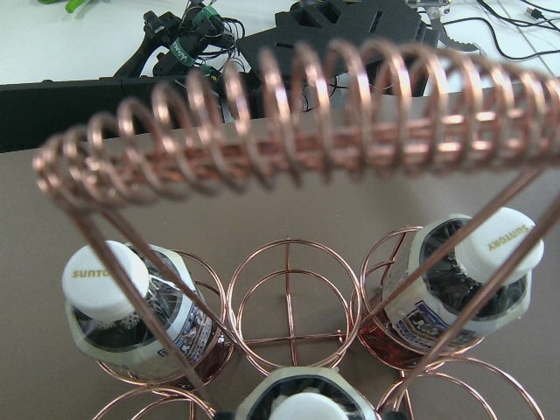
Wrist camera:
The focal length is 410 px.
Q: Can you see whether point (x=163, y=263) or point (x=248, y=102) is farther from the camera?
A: Point (x=248, y=102)
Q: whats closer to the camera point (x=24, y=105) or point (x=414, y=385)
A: Point (x=414, y=385)
